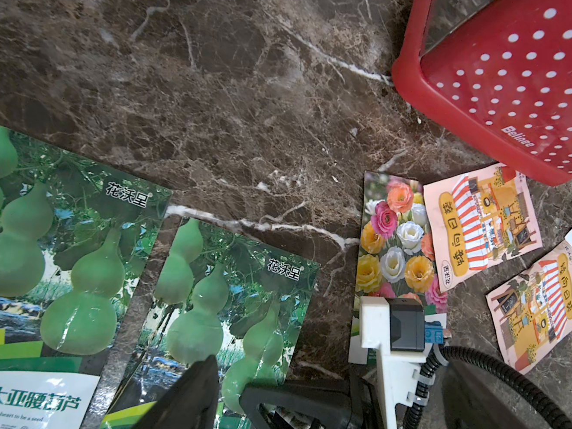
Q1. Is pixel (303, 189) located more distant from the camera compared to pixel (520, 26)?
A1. Yep.

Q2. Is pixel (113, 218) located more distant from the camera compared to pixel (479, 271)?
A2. Nope.

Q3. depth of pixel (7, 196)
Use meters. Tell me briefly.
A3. It's 0.216 metres away.

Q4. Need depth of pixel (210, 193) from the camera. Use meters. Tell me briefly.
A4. It's 0.248 metres away.

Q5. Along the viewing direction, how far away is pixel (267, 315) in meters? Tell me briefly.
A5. 0.249 metres, roughly.

